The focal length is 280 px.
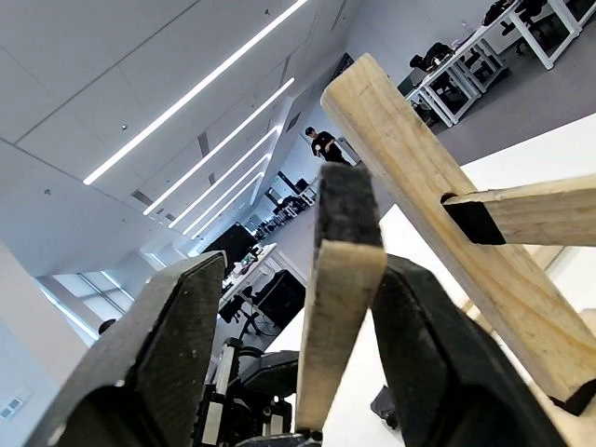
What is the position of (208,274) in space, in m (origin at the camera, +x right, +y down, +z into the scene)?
(-0.024, 0.009, 0.080)

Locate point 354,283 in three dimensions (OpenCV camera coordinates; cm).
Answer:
(1.5, 1.0, 7.0)

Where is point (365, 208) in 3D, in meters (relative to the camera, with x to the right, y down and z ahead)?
(0.018, -0.009, 0.072)

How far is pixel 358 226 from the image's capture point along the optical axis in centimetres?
6.9

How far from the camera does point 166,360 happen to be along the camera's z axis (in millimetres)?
61

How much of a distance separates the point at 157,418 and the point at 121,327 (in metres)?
0.021

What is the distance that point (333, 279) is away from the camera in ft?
0.231

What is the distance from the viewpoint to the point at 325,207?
7.2cm

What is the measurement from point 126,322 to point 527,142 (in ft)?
2.001

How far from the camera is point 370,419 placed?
10.70 inches

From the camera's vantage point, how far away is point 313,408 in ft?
0.372

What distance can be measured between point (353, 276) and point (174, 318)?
42 mm

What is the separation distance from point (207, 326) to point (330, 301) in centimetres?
3.6

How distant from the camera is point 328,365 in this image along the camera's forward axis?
90 mm

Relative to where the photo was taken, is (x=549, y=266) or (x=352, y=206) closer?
(x=352, y=206)

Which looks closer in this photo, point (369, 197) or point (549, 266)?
point (369, 197)

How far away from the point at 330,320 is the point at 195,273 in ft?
0.126

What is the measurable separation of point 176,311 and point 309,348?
4.3 centimetres

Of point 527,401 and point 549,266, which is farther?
point 549,266

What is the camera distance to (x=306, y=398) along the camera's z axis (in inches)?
4.28

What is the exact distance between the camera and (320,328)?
0.081 meters
